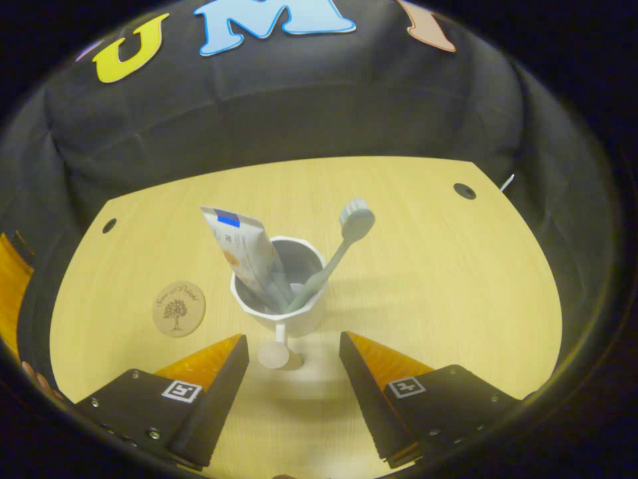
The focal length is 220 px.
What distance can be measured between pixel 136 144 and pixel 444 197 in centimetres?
82.6

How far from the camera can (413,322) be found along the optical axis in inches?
8.01

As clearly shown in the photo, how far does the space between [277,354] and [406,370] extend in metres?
0.08

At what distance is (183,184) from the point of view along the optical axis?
16.48 inches

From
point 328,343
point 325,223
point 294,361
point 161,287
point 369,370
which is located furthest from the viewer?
point 325,223

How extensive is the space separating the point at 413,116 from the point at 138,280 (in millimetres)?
692

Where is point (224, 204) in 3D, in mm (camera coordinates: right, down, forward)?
(-171, -74, 357)

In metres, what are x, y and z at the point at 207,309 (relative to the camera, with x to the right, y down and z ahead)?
(-0.129, 0.093, 0.212)

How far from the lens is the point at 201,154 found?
473 millimetres

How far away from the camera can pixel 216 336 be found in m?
0.19

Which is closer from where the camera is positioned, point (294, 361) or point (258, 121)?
point (294, 361)

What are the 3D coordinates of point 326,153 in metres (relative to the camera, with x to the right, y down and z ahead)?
(0.025, -0.249, 0.504)

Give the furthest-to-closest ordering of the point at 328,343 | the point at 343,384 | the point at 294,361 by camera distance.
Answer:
the point at 328,343
the point at 343,384
the point at 294,361

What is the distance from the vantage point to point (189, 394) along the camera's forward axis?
0.05m

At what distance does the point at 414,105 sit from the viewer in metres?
0.39

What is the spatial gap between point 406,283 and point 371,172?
0.931 ft

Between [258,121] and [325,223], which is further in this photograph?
[258,121]

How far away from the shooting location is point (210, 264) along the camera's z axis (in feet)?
0.85

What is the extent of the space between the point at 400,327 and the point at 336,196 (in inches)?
10.23

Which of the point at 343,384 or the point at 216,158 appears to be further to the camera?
the point at 216,158

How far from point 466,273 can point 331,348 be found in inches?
8.38

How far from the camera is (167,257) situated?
26.2 cm

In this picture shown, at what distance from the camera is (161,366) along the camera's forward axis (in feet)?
0.49
